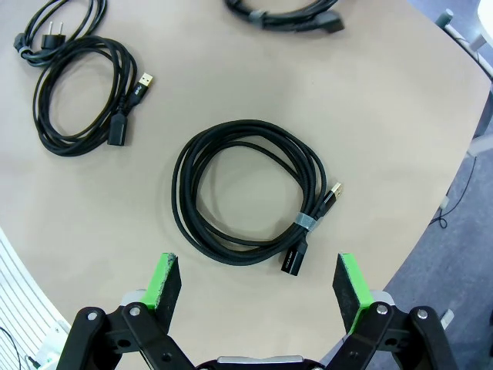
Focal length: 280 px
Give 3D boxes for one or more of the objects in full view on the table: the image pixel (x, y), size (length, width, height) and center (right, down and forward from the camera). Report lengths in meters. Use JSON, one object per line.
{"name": "black power plug cable", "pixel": [306, 167], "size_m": [0.148, 0.130, 0.022], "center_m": [0.000, 0.007, 0.250]}
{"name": "black power plug cable", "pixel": [110, 125], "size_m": [0.190, 0.151, 0.022], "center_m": [-0.198, -0.109, 0.276]}

